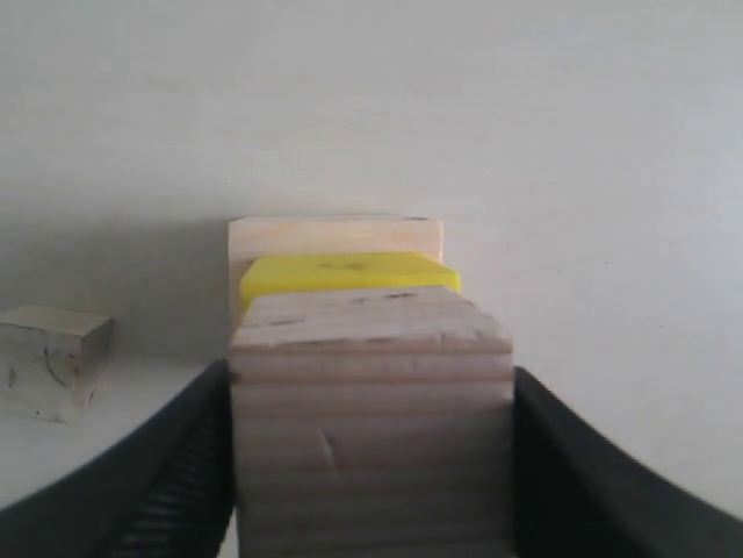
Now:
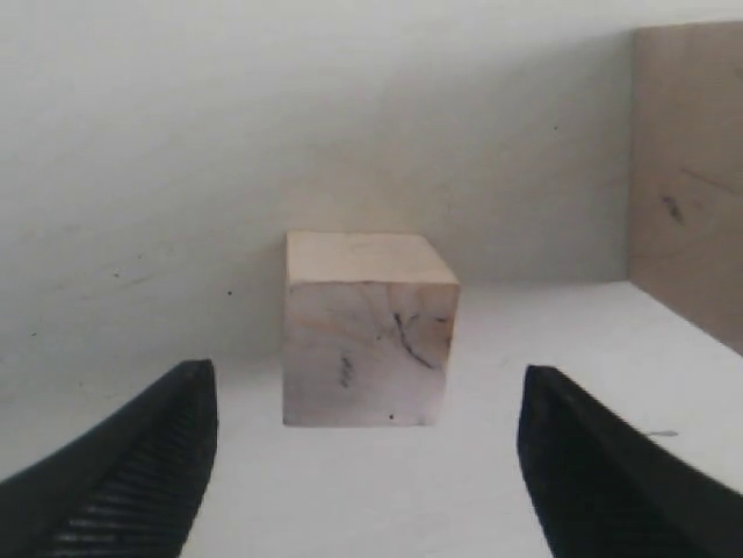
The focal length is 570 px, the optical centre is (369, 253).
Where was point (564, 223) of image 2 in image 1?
[207, 323]
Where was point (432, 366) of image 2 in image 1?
[64, 385]
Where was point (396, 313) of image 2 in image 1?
[45, 348]
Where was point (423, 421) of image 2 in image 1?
[57, 419]
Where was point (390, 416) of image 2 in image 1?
[37, 412]
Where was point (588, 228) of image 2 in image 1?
[223, 328]
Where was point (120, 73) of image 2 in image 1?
out of view
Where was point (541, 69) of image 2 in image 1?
[192, 232]
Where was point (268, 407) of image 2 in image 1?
[0, 417]
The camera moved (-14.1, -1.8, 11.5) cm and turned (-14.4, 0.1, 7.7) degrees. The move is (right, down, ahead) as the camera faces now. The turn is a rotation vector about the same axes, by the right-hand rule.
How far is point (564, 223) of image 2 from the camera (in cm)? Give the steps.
In image 1: (207, 323)
Lens distortion: small
Corrected for the turn = (207, 323) rotated by (14.4, -0.1, -7.7) degrees = (208, 201)
Parallax in x = 208 − 564 = -356 px
Pixels from centre = 208 − 369 = -161 px
Depth = (focal length × move right − pixels from centre × move ahead) ÷ parallax = (570 × (-14.1) − (-161) × 11.5) ÷ (-356) = (-8037 − (-1851.5)) ÷ (-356) = -6185.5 ÷ (-356) = 17.4 cm
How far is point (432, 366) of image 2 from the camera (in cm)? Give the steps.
In image 1: (64, 385)
Lens distortion: small
Corrected for the turn = (64, 385) rotated by (14.4, -0.1, -7.7) degrees = (83, 278)
Parallax in x = 83 − 432 = -349 px
Pixels from centre = 83 − 369 = -286 px
Depth = (focal length × move right − pixels from centre × move ahead) ÷ parallax = (570 × (-14.1) − (-286) × 11.5) ÷ (-349) = (-8037 − (-3289)) ÷ (-349) = -4748 ÷ (-349) = 13.6 cm
